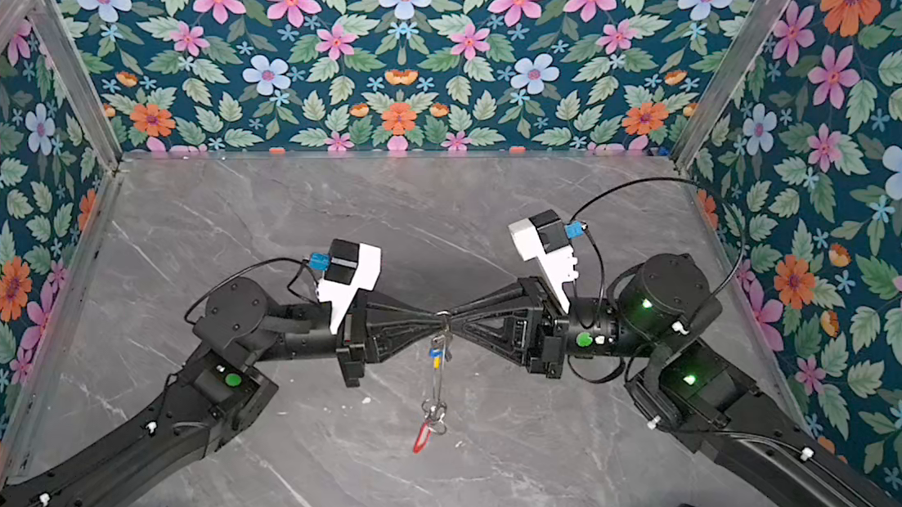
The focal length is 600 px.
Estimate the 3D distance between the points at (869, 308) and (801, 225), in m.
0.166
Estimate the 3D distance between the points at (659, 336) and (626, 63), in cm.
72.3
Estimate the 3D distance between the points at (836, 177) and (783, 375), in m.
0.338
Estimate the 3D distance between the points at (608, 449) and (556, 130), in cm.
62.7
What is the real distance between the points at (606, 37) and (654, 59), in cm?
11.3
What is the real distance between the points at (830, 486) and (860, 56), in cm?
66.0
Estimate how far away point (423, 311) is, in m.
0.594
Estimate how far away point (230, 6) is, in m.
1.013
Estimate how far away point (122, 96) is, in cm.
116.0
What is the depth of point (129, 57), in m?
1.082
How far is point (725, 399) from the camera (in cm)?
52.5
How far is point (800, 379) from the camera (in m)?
0.956
